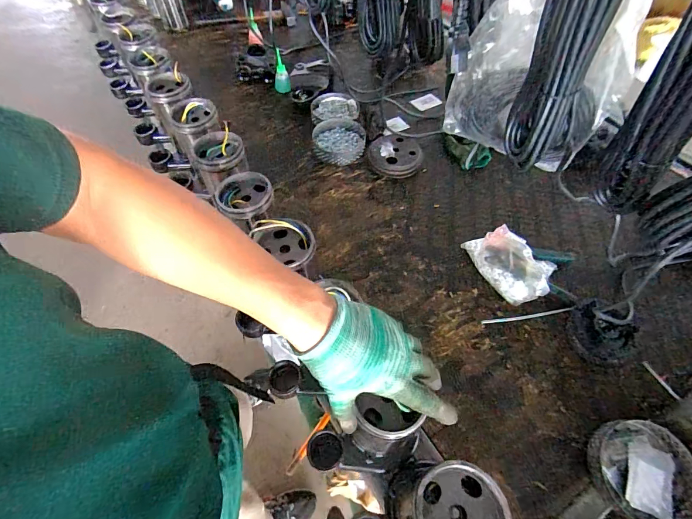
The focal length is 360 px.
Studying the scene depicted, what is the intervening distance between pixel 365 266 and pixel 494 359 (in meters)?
0.287

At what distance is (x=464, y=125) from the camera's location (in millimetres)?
499

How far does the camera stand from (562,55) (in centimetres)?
35.8

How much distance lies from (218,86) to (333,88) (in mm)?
360

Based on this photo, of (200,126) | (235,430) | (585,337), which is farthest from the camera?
(200,126)

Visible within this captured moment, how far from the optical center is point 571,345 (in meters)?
0.621

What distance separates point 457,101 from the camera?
0.474 meters

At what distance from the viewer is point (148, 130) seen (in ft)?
2.921

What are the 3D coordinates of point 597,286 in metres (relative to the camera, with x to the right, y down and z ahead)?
(0.479, 0.052, 0.681)

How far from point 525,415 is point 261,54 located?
1.188 metres

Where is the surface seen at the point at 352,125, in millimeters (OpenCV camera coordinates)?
(17, -355, 945)

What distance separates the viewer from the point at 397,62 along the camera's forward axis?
107.3 centimetres

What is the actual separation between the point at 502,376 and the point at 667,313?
34.9cm

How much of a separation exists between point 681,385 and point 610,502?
9.98 inches

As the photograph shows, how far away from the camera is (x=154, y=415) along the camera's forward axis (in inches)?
11.33

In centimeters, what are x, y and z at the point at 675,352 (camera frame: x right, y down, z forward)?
(57.8, 16.3, 62.7)

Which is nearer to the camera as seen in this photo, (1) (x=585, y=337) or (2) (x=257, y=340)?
(1) (x=585, y=337)

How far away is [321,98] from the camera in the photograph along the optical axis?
39.97 inches

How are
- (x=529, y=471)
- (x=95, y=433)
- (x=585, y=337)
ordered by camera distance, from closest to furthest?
(x=95, y=433)
(x=529, y=471)
(x=585, y=337)

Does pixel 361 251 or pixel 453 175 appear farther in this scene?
pixel 453 175

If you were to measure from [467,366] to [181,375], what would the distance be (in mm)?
449

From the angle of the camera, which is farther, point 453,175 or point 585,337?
point 453,175

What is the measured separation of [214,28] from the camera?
124.1 cm
